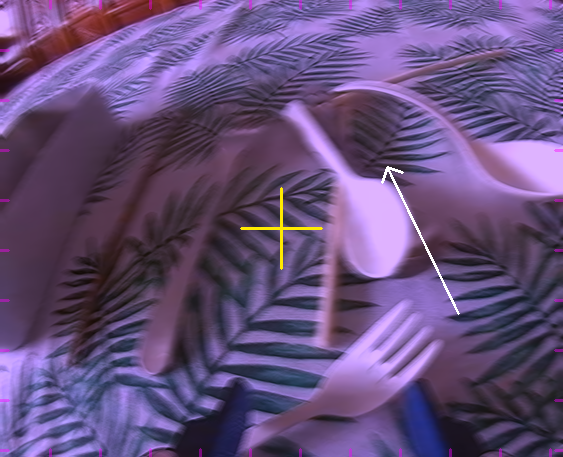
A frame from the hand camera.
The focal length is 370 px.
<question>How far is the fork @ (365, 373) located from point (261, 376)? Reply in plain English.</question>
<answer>I'd say 0.041 metres.</answer>
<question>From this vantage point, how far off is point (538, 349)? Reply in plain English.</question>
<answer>Close to 0.112 metres.</answer>
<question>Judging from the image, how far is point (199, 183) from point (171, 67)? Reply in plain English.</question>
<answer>The distance is about 0.228 metres.</answer>
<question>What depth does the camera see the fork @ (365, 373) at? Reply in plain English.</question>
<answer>I'd estimate 0.118 metres.</answer>
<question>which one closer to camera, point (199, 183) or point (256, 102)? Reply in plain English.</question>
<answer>Point (199, 183), by the look of it.</answer>
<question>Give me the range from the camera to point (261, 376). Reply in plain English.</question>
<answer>Approximately 0.134 metres.</answer>
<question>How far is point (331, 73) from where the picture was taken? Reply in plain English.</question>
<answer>That's 0.273 metres.</answer>
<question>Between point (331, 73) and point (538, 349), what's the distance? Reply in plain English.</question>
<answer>Around 0.241 metres.</answer>
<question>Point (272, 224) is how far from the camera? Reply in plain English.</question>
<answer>Approximately 0.182 metres.</answer>
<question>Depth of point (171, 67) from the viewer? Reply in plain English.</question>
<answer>I'd estimate 0.369 metres.</answer>
